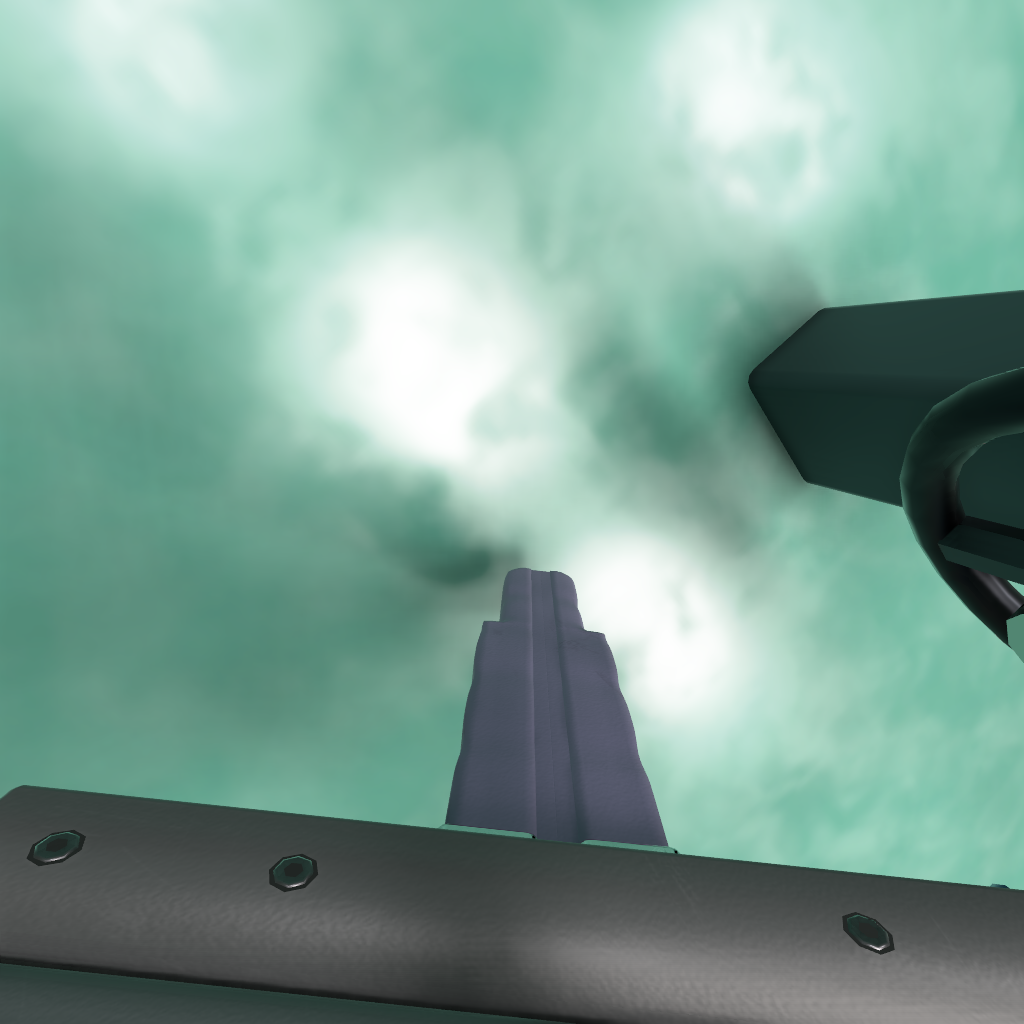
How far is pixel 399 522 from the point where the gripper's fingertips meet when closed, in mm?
52

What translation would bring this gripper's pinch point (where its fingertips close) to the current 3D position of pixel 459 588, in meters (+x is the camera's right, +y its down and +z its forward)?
(-0.026, -0.003, 0.017)

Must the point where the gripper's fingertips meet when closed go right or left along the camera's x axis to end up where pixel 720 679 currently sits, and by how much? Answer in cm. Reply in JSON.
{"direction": "right", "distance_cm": 7.9}

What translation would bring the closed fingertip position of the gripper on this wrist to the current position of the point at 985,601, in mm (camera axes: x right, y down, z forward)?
(113, -7, -43)

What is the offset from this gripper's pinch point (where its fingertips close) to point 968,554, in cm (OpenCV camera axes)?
(10.1, -2.0, -5.4)

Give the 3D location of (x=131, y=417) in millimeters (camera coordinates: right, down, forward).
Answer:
(-108, -27, 182)

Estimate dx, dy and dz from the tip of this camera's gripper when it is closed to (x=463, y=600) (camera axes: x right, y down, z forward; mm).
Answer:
(-25, 1, 19)

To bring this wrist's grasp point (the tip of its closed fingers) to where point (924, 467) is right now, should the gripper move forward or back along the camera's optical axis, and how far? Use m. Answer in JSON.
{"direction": "back", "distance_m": 0.064}

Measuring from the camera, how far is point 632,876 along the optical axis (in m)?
0.07

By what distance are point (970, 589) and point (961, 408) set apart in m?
0.07

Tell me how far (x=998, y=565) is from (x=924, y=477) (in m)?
0.03

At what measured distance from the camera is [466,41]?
0.18m

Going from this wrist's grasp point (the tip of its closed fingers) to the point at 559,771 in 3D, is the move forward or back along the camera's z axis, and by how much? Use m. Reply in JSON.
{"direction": "back", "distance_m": 0.102}

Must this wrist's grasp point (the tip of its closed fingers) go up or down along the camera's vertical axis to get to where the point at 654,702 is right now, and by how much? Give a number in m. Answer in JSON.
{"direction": "down", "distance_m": 0.047}

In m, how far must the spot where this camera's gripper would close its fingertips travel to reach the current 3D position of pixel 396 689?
0.06

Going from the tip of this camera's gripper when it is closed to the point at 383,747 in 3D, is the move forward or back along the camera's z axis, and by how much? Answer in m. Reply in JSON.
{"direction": "forward", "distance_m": 0.023}

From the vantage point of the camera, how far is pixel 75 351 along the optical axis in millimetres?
174

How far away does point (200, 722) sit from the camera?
0.21 meters

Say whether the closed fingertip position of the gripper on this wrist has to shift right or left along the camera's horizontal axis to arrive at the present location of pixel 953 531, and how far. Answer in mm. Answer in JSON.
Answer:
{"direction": "right", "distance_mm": 100}
